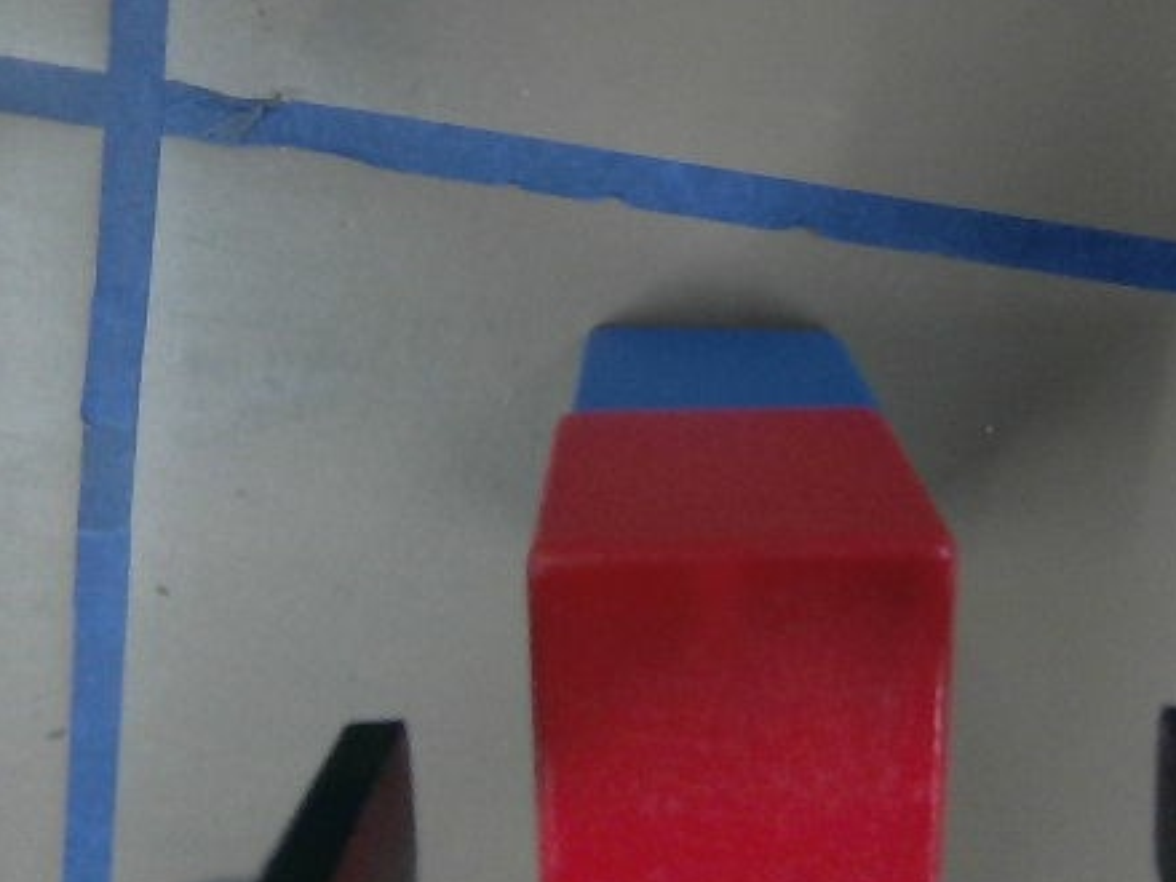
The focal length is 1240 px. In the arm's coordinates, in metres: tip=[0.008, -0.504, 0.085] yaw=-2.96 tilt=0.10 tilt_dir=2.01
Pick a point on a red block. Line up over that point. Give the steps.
Red block: pixel (739, 658)
Spot straight below the gripper: (778, 752)
Offset right in the image: about -0.006 m
Offset up in the image: about 0.019 m
Image right, in the arm's axes = (cos(yaw), sin(yaw)) = (cos(-2.96), sin(-2.96)) = (-0.984, -0.181)
Image up, in the arm's axes = (-sin(yaw), cos(yaw)) = (0.181, -0.984)
Move = offset right * image right + offset up * image up = -0.006 * (-0.984, -0.181) + 0.019 * (0.181, -0.984) = (0.009, -0.018) m
Target = tip + move = (0.008, -0.504) + (0.009, -0.018) = (0.017, -0.522) m
Length of the move = sqrt(0.009^2 + (-0.018)^2) = 0.02012 m
Lined up already (within 0.02 m)? 0.02012 >= 0.02, so no
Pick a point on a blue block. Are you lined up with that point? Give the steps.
Blue block: pixel (717, 364)
Spot straight below the gripper: (778, 752)
Offset right in the image: about -0.004 m
Offset up in the image: about 0.036 m
Image right, in the arm's axes = (cos(yaw), sin(yaw)) = (cos(-2.96), sin(-2.96)) = (-0.984, -0.181)
Image up, in the arm's axes = (-sin(yaw), cos(yaw)) = (0.181, -0.984)
Move = offset right * image right + offset up * image up = -0.004 * (-0.984, -0.181) + 0.036 * (0.181, -0.984) = (0.010, -0.035) m
Target = tip + move = (0.008, -0.504) + (0.010, -0.035) = (0.018, -0.539) m
Length of the move = sqrt(0.010^2 + (-0.035)^2) = 0.036 m
Lined up (within 0.02 m)? 0.036 >= 0.02, so no
